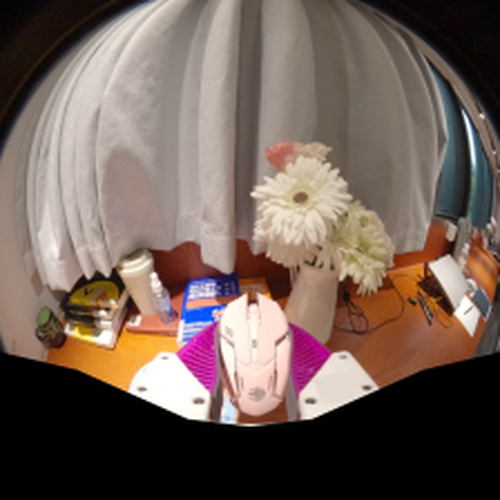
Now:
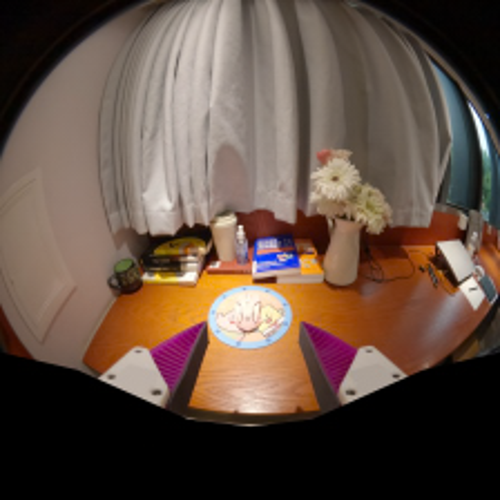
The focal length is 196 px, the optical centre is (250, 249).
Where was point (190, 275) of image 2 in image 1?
[106, 335]
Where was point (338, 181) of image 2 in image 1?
[307, 204]
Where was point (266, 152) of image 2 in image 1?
[193, 157]
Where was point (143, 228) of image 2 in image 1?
[44, 279]
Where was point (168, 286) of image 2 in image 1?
[87, 345]
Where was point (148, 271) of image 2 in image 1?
[69, 322]
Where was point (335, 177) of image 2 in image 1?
[302, 194]
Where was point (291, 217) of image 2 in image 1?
[224, 263]
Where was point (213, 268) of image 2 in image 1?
[132, 327]
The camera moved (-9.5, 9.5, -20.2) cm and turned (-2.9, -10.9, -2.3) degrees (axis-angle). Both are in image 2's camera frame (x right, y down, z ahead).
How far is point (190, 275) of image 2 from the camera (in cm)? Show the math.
Same point in image 1: (106, 335)
Lens distortion: too large to triangulate
Depth ≈ 61.2 cm
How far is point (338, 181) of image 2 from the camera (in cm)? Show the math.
Same point in image 1: (307, 204)
Lens distortion: too large to triangulate
Depth ≈ 39.1 cm
